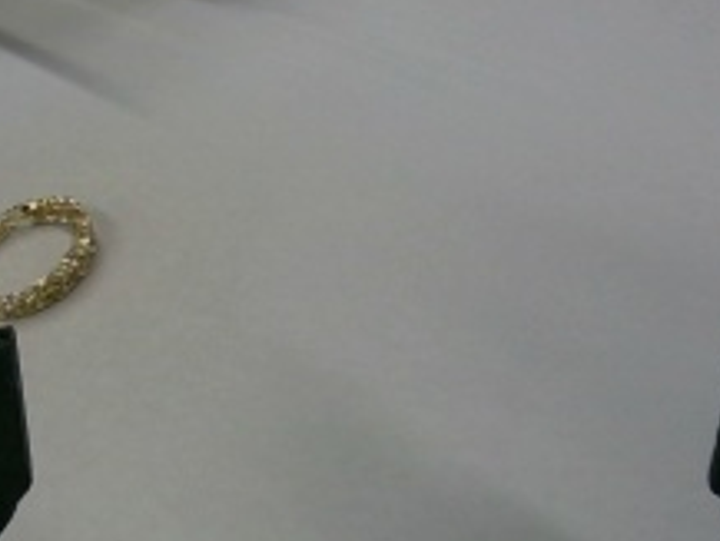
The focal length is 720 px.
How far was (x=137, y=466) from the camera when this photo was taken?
0.160m

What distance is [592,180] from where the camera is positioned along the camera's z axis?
0.202 meters

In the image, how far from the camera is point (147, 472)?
0.519 feet

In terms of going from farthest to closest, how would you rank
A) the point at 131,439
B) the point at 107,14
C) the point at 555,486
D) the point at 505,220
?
the point at 107,14, the point at 505,220, the point at 131,439, the point at 555,486

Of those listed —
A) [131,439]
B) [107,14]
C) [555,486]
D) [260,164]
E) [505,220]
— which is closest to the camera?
[555,486]

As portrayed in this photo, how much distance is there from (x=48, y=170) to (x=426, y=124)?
0.130 metres

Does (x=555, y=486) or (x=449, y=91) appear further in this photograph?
(x=449, y=91)

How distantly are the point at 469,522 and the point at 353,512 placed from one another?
23 millimetres

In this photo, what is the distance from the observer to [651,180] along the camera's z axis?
0.199 meters

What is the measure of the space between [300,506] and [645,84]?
164 mm

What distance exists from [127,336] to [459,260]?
0.293ft

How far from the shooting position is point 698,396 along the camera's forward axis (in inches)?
6.09

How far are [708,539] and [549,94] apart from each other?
5.59 inches

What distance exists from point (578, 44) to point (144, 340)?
0.558 feet

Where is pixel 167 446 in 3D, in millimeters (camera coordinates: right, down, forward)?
(-45, 41, 162)

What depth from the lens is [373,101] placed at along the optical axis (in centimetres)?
24.3

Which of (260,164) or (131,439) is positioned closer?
(131,439)

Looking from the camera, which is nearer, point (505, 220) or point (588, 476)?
point (588, 476)

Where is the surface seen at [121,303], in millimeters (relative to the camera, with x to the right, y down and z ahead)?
(-67, 9, 196)

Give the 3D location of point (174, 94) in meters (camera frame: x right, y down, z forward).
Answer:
(-0.069, -0.065, 0.265)

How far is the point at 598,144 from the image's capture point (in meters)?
0.212

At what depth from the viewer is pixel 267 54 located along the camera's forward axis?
0.273m

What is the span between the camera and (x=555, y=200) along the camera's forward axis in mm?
199
